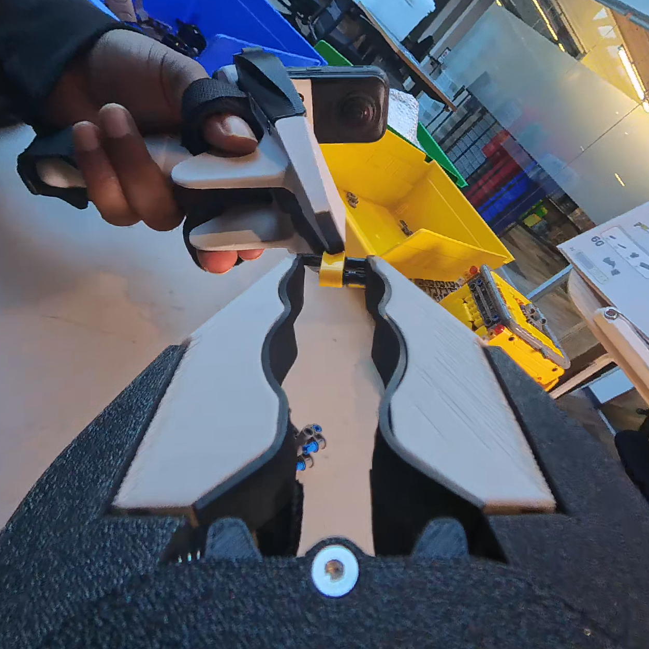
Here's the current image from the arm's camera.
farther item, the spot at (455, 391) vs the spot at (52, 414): spot at (52, 414)
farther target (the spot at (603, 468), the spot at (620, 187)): spot at (620, 187)
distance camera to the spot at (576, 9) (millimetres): 4350
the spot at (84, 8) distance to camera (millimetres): 212
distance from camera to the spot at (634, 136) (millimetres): 3770
